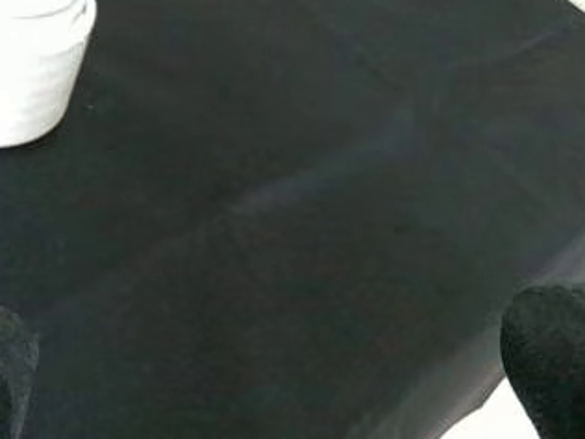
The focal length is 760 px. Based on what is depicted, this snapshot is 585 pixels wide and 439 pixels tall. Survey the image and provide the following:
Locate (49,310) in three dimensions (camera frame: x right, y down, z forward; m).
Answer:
(-0.084, 0.031, 0.253)

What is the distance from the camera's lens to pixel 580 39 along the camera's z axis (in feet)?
1.96

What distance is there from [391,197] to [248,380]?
0.13m

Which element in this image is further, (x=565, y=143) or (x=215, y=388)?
(x=565, y=143)

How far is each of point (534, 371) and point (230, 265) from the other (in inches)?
8.32

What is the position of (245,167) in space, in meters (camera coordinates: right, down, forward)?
(-0.021, -0.023, 0.336)

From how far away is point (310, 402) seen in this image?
0.28 m

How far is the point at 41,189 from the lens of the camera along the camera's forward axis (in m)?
0.28

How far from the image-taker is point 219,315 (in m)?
0.28

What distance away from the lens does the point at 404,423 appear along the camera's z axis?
29.3 centimetres

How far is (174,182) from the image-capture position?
0.31 metres

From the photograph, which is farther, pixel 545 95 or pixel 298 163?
pixel 545 95

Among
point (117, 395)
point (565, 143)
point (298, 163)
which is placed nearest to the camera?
point (117, 395)

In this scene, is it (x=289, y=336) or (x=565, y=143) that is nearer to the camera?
(x=289, y=336)

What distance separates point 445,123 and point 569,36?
22.3cm

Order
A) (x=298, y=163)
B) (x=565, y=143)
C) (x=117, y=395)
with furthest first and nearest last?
1. (x=565, y=143)
2. (x=298, y=163)
3. (x=117, y=395)

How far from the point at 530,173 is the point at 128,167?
24.1 centimetres

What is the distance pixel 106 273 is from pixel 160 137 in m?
0.08

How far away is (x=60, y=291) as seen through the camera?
259 mm

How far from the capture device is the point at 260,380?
0.901 feet

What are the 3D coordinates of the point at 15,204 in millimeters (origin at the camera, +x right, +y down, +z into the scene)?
(-102, -5, 271)

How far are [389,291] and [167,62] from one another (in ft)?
0.49

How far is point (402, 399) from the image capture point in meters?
0.30
